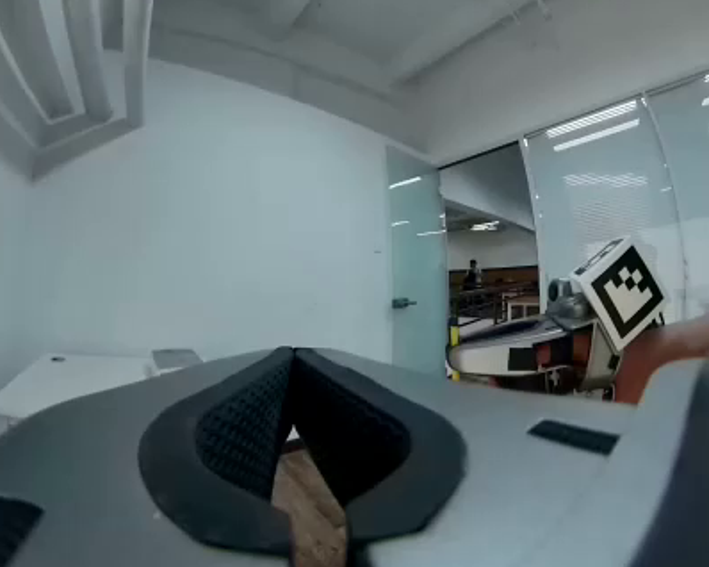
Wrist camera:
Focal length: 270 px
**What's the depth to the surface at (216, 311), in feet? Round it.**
about 4 ft

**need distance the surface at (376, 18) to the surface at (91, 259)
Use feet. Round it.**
about 9 ft

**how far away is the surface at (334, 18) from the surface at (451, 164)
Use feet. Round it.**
about 6 ft

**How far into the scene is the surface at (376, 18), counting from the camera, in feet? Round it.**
about 6 ft

